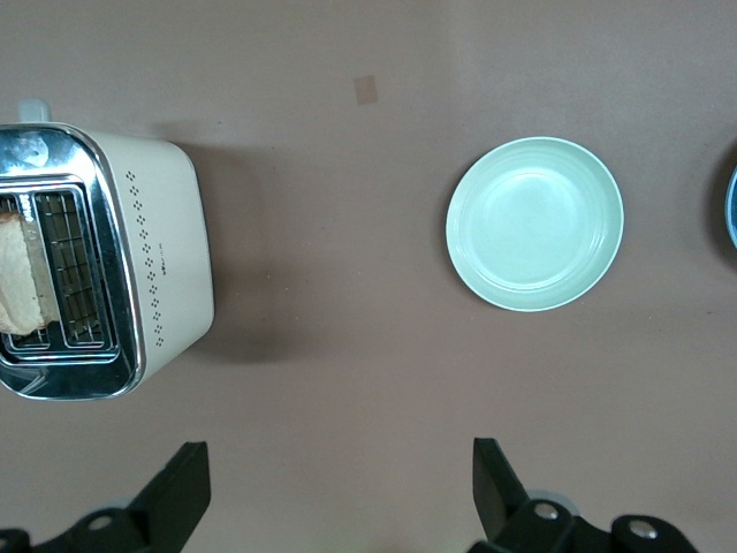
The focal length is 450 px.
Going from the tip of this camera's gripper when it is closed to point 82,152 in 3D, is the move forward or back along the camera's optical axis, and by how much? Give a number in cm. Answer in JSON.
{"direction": "forward", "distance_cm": 19.9}

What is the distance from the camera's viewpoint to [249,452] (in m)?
0.623

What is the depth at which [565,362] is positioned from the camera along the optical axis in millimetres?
563

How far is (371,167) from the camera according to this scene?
0.527 meters

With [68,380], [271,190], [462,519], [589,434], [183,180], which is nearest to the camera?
[68,380]

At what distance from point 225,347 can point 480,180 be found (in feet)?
1.266

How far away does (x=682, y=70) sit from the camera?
19.01 inches

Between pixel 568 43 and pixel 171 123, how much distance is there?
0.463 metres

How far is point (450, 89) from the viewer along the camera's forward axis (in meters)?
0.502

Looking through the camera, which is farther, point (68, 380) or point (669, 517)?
point (669, 517)

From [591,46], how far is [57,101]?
623 mm

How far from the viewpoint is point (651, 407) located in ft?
1.867

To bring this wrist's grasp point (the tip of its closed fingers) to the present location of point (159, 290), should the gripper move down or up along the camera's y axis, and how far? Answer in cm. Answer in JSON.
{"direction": "up", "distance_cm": 5.3}

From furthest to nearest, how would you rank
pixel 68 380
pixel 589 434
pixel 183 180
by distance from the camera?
pixel 589 434, pixel 183 180, pixel 68 380

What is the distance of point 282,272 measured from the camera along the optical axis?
56.2 cm

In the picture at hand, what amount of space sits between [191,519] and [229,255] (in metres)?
0.454

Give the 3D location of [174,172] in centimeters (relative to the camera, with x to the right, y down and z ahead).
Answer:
(-21.3, -11.8, 47.9)

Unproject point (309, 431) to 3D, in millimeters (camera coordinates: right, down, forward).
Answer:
(-86, 205, 610)

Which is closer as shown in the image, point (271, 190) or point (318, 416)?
point (271, 190)

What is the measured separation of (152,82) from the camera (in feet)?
1.712

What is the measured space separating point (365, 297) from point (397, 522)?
0.334 meters

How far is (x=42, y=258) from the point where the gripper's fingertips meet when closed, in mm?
371

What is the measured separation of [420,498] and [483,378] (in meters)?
0.199

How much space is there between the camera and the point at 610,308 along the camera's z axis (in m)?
0.545

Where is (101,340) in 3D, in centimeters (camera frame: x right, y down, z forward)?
(-24.9, 5.4, 40.7)

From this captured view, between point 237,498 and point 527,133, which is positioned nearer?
point 527,133

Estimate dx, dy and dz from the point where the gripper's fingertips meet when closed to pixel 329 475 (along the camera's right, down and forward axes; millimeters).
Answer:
(-49, 209, 459)
